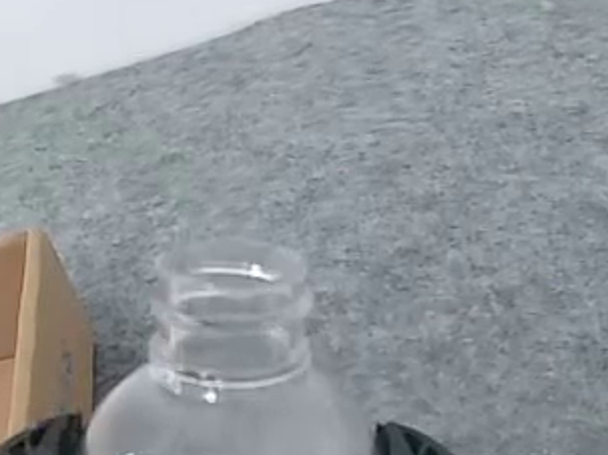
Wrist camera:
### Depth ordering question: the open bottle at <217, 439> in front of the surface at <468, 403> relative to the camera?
Yes.

